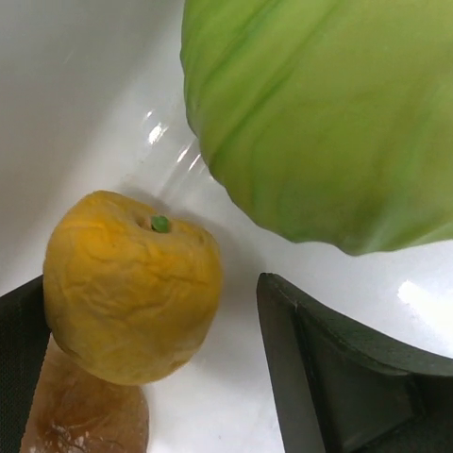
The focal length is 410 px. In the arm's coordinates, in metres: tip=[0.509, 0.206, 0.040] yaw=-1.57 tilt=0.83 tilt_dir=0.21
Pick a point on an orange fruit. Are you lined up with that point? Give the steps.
Orange fruit: at (131, 289)
Spot straight below the gripper: (156, 282)
Gap right in the picture ~ 0.002 m
Gap up in the picture ~ 0.005 m
Picture right, in the arm's axes = (cos(yaw), sin(yaw)) = (cos(-1.57), sin(-1.57)) = (0.001, -1.000)
Picture up, in the arm's axes = (-sin(yaw), cos(yaw)) = (1.000, 0.001)
Move = gap right * picture right + gap up * picture up = 0.002 * (0.001, -1.000) + 0.005 * (1.000, 0.001) = (0.005, -0.002) m
New position = tip + move = (0.509, 0.206) + (0.005, -0.002) = (0.514, 0.204) m
Distance to move = sqrt(0.005**2 + (-0.002)**2) = 0.005 m
Lined up (within 0.02 m)? 0.005 < 0.02, so yes
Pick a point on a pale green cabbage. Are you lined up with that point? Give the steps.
Pale green cabbage: at (377, 112)
Spot straight below the gripper: (156, 282)
Gap right in the picture ~ 0.056 m
Gap up in the picture ~ 0.044 m
Picture right, in the arm's axes = (cos(yaw), sin(yaw)) = (cos(-1.57), sin(-1.57)) = (0.001, -1.000)
Picture up, in the arm's axes = (-sin(yaw), cos(yaw)) = (1.000, 0.001)
Move = gap right * picture right + gap up * picture up = 0.056 * (0.001, -1.000) + 0.044 * (1.000, 0.001) = (0.044, -0.056) m
New position = tip + move = (0.509, 0.206) + (0.044, -0.056) = (0.553, 0.150) m
Distance to move = sqrt(0.044**2 + (-0.056)**2) = 0.071 m
Lined up (within 0.02 m)? 0.071 >= 0.02, so no
